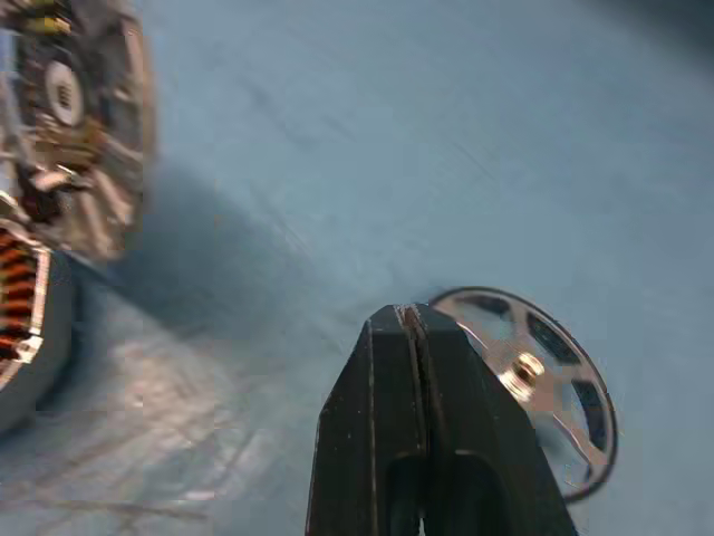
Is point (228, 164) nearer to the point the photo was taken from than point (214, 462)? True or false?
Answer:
False
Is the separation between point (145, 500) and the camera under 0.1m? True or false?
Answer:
False
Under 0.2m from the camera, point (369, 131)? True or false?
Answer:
False
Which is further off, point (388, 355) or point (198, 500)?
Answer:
Point (198, 500)
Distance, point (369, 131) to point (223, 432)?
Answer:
0.172m
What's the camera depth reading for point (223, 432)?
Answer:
0.168m
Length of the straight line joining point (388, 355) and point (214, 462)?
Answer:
0.121m
